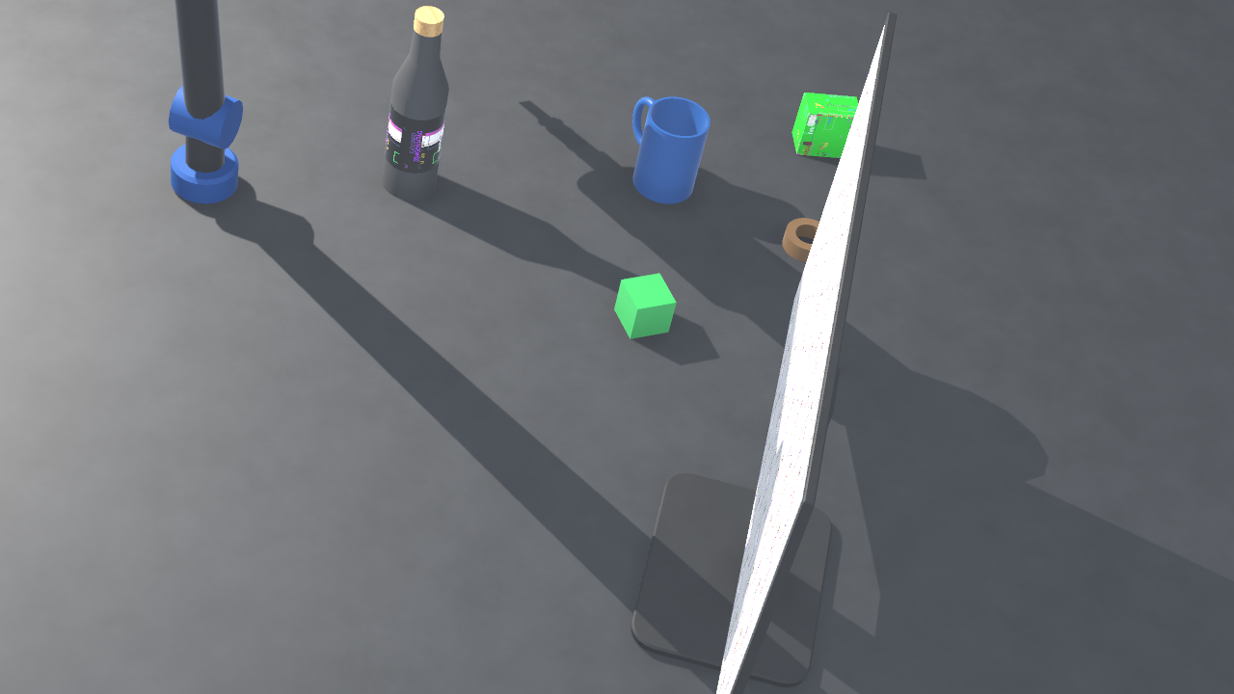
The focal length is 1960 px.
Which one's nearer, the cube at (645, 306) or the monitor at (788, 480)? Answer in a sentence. The monitor is closer.
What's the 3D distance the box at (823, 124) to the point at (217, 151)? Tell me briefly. Around 0.70 m, point to point.
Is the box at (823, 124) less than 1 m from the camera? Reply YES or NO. NO
